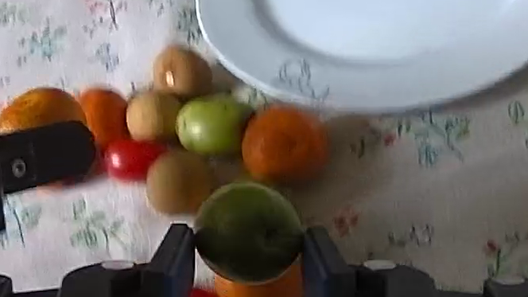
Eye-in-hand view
The tomato at x=126, y=159 and the orange at x=285, y=141: distance? No need to be exact.
Answer: about 0.08 meters
Given the green fruit at x=250, y=231 and the orange at x=285, y=141, return the one closer to the camera.
Answer: the green fruit
Ignore everything else; how wide is the orange at x=285, y=141? No need to be exact.
Answer: about 0.03 meters
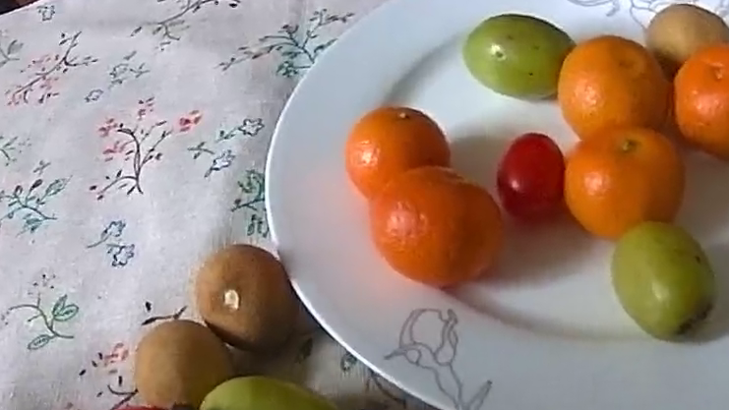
The kiwi at x=247, y=303 and the white plate at x=531, y=352: distance? No need to be exact.
Answer: about 0.07 meters
Given the glossy cherry tomato at x=531, y=165 and the green fruit at x=663, y=276, return the one closer to the camera.
Answer: the green fruit
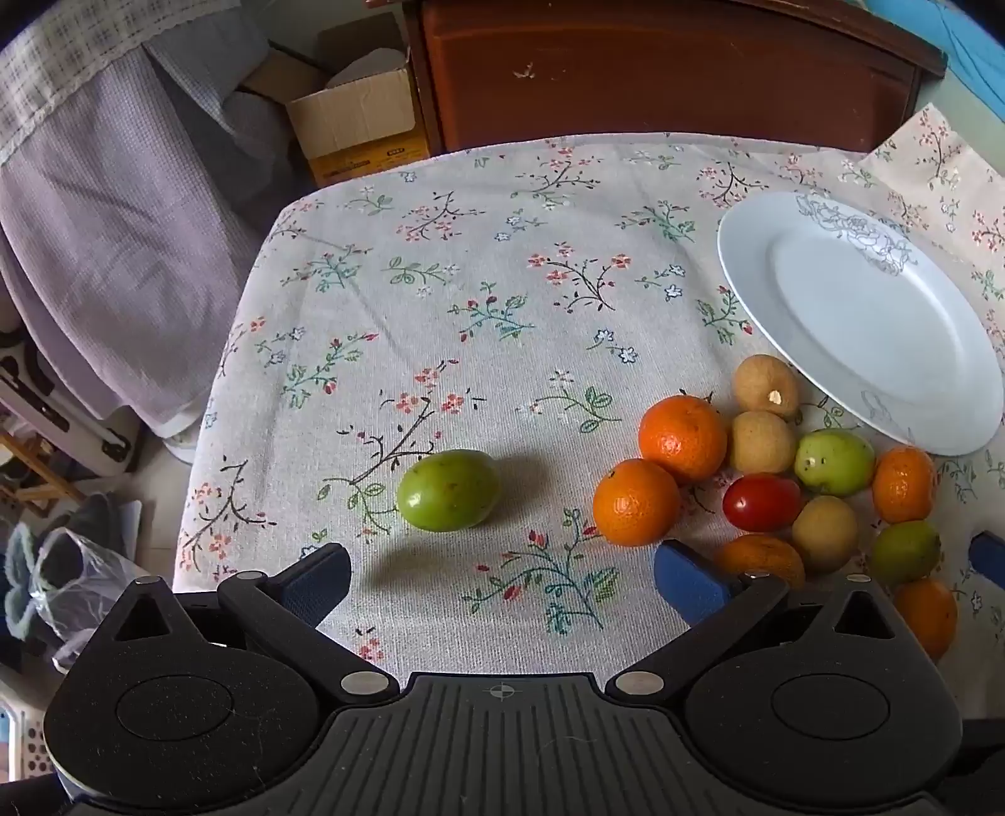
The cloth at x=507, y=301 and the cardboard box at x=353, y=128: distance? No need to be exact.
Answer: about 0.31 meters
Given the green apple at x=835, y=463 and the cardboard box, return the one closer to the camera.
Answer: the green apple
